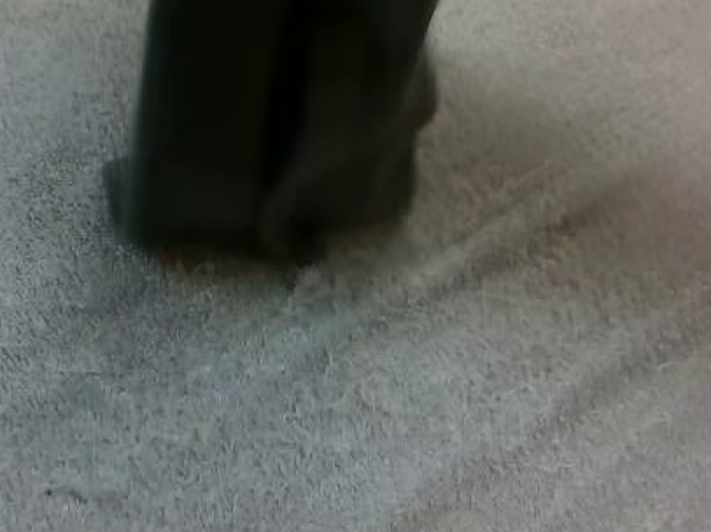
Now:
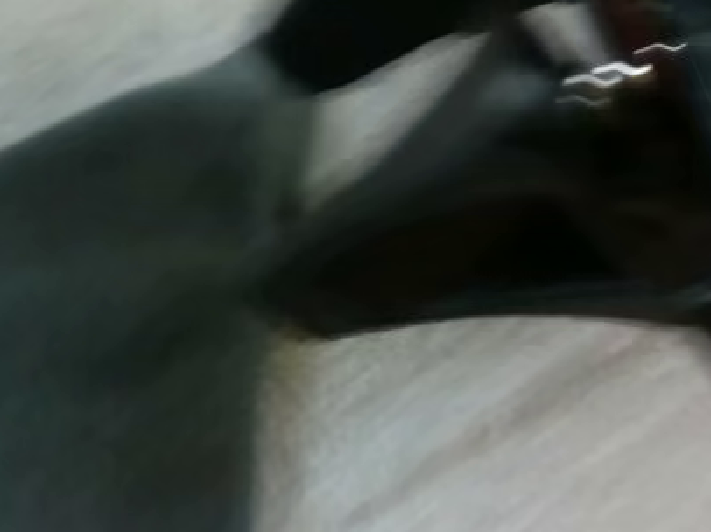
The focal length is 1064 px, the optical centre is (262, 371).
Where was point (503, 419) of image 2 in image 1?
[412, 520]
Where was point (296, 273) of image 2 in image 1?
moved
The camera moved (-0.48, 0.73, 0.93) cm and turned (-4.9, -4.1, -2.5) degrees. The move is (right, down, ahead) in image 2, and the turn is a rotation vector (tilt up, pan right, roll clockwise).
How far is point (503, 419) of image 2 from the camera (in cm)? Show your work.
Same point in image 1: (412, 520)
Lens distortion: small
With the camera's turn undone = (412, 520) rotated by (4.9, 4.1, 2.5) degrees = (484, 437)
Parallax in x = 484 − 503 = -19 px
Pixels from centre = 484 − 262 = 222 px
Depth = (focal length × move right − pixels from centre × move ahead) / parallax = (1064 × (-0.48) − 222 × 0.93) / (-19) = (-510.72 − 206.46) / (-19) = -717.18 / (-19) = 37.7 cm
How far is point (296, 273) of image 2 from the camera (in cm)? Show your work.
Same point in image 1: it moved, so can't triangulate
Depth by eye ≈ 20.0 cm
